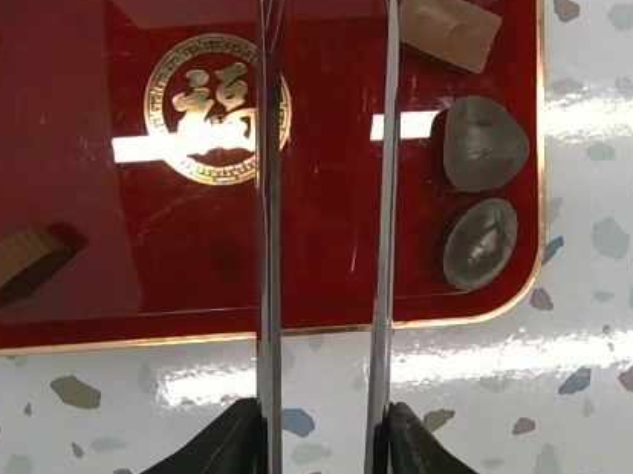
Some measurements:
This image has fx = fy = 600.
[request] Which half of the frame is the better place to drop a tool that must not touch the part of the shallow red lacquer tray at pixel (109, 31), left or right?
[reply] right
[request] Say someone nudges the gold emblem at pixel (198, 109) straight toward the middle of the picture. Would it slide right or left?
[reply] right
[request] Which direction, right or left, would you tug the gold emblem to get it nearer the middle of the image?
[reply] right
